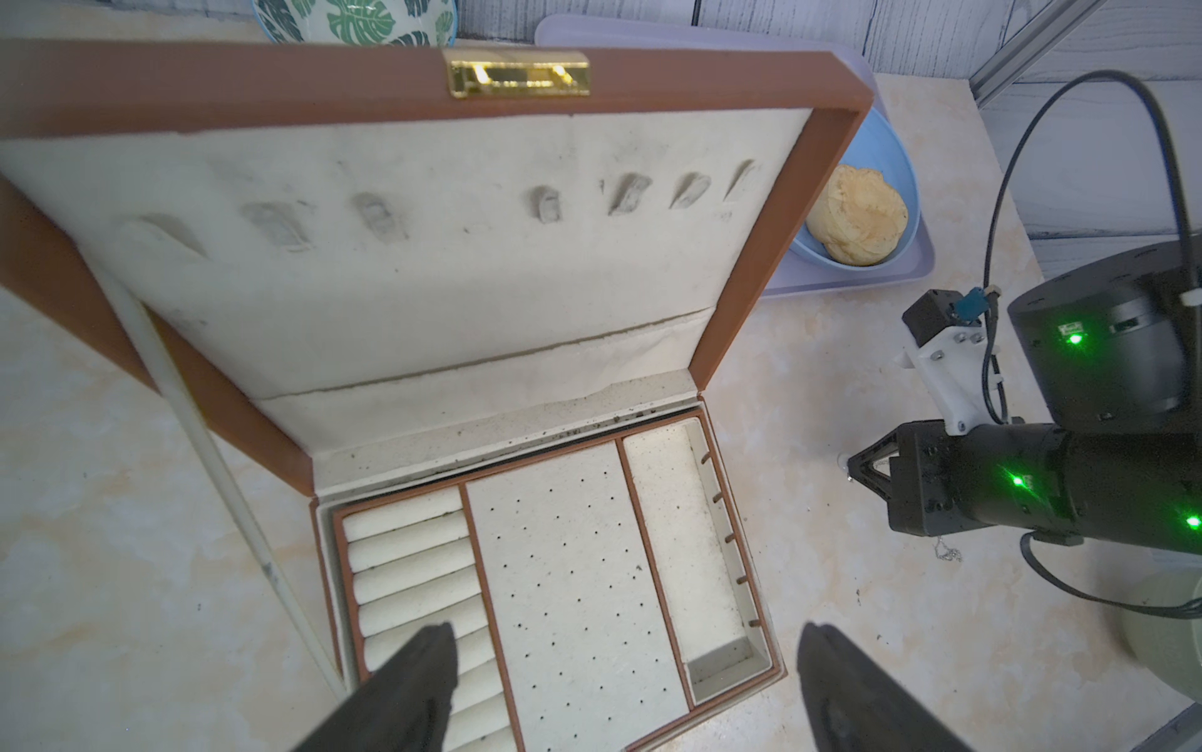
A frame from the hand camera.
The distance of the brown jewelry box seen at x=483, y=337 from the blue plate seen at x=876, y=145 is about 18.5 inches.
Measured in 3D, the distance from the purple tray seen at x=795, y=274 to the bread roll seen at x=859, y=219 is 2.7 inches.
